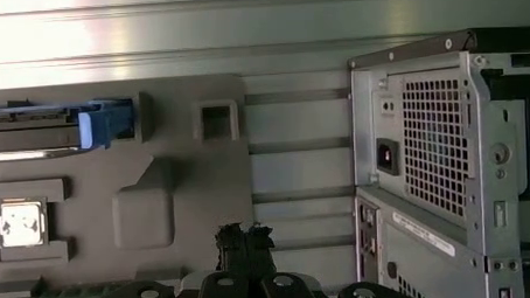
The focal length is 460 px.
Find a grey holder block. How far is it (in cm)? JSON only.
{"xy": [143, 205], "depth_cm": 22.6}
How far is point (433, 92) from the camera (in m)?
0.275
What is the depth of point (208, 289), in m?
0.109
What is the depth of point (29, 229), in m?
0.347
